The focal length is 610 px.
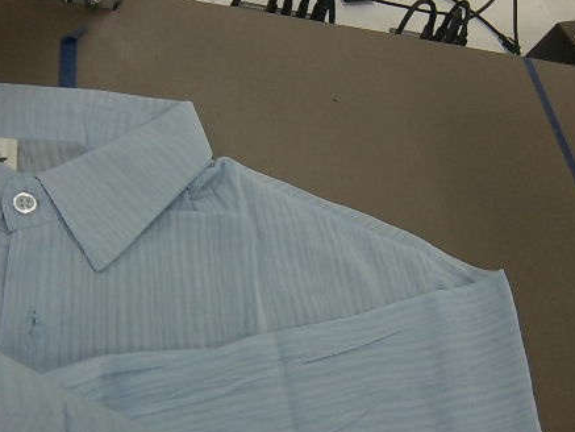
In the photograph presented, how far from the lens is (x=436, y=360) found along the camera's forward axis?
0.366m

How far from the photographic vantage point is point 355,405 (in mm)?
332

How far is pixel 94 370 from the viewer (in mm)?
288

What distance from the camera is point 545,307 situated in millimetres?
422

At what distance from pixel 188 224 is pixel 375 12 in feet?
1.480

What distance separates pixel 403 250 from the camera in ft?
1.311

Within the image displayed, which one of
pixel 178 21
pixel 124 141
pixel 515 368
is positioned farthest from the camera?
pixel 178 21

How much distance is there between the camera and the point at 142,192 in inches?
13.58

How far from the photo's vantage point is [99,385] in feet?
0.936

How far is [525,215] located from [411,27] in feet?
1.129

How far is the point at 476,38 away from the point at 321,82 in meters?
0.382

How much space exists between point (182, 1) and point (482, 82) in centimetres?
25.8

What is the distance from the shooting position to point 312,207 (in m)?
0.389

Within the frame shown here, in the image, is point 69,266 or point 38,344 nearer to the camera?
point 38,344

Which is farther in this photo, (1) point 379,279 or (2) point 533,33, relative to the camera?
(2) point 533,33

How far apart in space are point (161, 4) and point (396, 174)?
0.664 feet

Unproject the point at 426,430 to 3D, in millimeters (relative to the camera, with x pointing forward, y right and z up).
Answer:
(340, 77, -119)

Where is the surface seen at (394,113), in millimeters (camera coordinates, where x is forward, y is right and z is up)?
(463, 80, 76)

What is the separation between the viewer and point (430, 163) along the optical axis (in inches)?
17.77

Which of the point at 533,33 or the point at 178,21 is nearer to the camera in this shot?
the point at 178,21

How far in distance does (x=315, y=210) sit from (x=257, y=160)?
0.049 meters

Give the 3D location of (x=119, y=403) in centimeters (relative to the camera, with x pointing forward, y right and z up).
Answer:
(28.4, -7.9, -8.8)

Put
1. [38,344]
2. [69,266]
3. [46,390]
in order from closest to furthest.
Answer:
[46,390]
[38,344]
[69,266]
